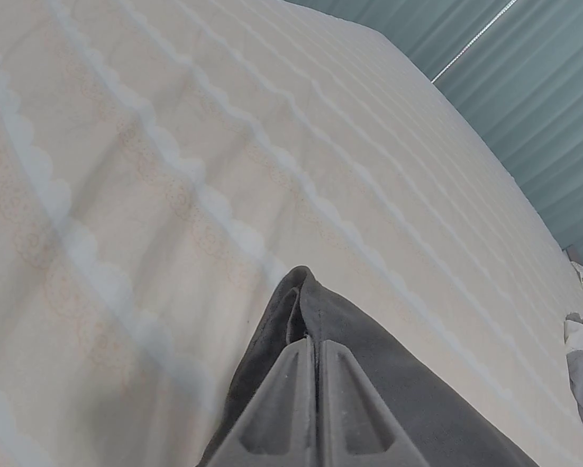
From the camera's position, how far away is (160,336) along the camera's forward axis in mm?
118

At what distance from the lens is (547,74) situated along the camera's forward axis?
85.3 centimetres

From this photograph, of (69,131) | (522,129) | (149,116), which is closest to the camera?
(69,131)

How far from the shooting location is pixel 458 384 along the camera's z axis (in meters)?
0.197

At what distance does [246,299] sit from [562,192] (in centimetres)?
179.6

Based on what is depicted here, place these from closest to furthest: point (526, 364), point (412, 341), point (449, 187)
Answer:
point (412, 341), point (526, 364), point (449, 187)

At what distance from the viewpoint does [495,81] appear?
1.031 metres

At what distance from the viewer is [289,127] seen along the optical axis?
0.802 feet

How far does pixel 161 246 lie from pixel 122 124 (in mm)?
86

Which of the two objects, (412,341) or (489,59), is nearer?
(412,341)

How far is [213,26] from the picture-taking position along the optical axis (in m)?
0.273

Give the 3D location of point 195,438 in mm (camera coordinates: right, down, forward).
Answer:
(-43, 90, 103)

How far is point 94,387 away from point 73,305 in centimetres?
3.5

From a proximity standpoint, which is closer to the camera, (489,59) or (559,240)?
(489,59)

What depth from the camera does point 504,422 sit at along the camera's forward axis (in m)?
0.200

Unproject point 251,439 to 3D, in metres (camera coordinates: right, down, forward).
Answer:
(-0.010, 0.047, 0.056)

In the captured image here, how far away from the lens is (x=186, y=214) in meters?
0.153

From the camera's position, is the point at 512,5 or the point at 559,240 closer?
the point at 512,5

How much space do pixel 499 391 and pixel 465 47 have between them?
4.955 ft

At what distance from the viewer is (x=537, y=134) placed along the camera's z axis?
40.59 inches

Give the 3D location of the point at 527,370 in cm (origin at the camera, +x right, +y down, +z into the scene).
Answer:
(30.3, 19.1, 26.6)

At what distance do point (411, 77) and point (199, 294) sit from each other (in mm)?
969

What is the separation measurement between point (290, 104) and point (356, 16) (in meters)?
1.505
